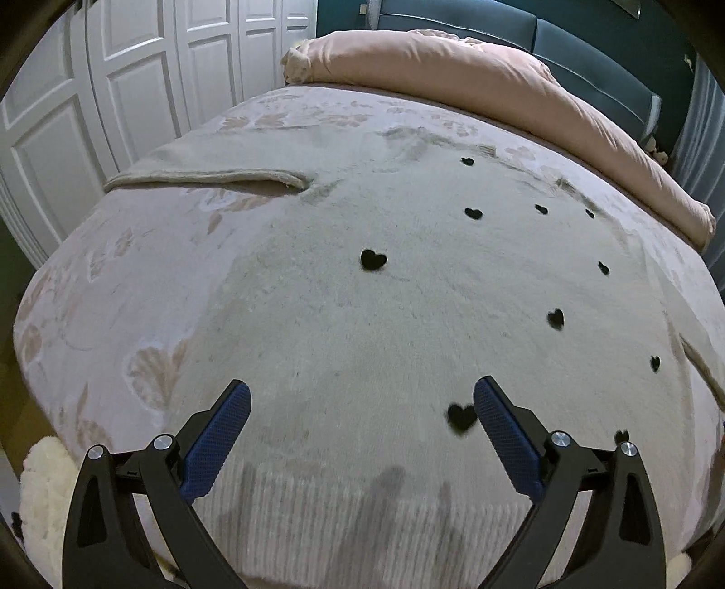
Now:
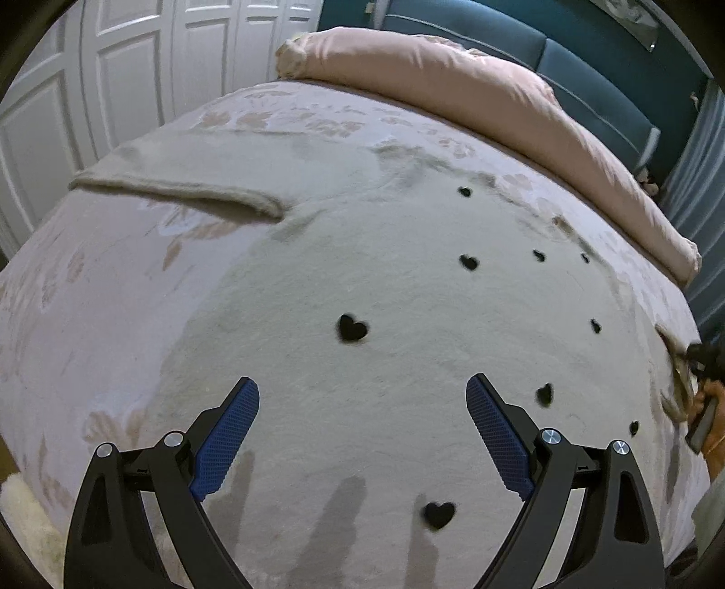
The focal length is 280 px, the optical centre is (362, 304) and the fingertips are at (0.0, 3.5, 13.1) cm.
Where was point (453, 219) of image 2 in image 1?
[457, 182]
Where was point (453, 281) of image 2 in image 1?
[460, 227]
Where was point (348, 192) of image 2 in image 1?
[361, 166]
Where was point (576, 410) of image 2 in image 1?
[590, 337]
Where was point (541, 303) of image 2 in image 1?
[546, 246]
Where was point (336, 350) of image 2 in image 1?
[360, 276]
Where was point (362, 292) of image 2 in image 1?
[379, 235]
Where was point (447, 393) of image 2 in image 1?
[460, 309]
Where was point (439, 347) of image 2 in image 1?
[450, 275]
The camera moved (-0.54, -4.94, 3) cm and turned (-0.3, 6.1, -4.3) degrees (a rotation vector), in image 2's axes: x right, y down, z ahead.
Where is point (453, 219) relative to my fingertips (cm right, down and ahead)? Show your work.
In image 1: (457, 182)
Lens distortion: too large to triangulate
Depth by eye: about 28.1 cm
Right of the camera: about 9.8 cm
Down from the camera: about -9.2 cm
From the fingertips = (right, down, depth) - fingertips = (9.8, -9.2, 28.1) - (0.0, 3.5, 13.1) = (9.8, -12.7, 15.0) cm
Between the fingers? no
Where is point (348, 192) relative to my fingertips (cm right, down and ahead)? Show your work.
In image 1: (361, 166)
Lens distortion: too large to triangulate
Depth by eye: about 26.4 cm
Right of the camera: about -1.5 cm
Down from the camera: about -11.1 cm
From the fingertips = (right, down, depth) - fingertips = (-1.5, -11.1, 26.4) - (0.0, 3.5, 13.1) = (-1.5, -14.6, 13.3) cm
Between the fingers? no
